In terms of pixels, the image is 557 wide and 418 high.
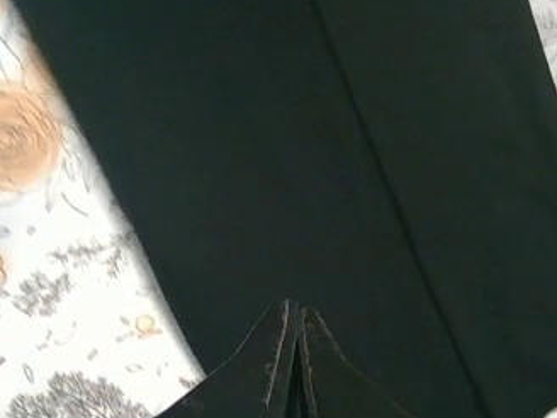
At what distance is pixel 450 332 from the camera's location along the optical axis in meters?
0.35

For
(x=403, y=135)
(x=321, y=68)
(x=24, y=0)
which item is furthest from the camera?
(x=403, y=135)

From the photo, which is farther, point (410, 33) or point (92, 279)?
point (410, 33)

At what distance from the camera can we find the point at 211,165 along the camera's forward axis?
0.29 m

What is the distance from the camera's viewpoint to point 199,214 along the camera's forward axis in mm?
291

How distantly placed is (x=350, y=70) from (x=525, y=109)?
11.1cm

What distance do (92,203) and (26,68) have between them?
5.7 centimetres

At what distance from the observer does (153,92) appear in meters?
0.28

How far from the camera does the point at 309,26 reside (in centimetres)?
30.3

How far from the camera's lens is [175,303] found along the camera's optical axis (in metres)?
0.29

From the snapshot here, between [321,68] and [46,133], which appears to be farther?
[321,68]

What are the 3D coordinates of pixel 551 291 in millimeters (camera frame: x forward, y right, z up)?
(373, 156, -47)

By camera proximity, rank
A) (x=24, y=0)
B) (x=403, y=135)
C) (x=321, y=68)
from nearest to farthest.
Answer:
1. (x=24, y=0)
2. (x=321, y=68)
3. (x=403, y=135)

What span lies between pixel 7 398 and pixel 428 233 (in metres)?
0.21

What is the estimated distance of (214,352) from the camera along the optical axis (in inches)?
11.65

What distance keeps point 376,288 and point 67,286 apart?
0.15m

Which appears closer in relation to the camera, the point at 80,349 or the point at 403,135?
the point at 80,349

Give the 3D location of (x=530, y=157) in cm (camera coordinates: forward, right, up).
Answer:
(36.2, 13.9, 2.8)

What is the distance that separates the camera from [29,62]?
263 millimetres

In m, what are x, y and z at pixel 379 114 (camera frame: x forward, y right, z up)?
(0.323, 0.049, 0.045)

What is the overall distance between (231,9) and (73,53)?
0.07 m

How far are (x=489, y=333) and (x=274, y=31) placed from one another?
0.20 metres

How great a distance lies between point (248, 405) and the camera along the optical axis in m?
0.09
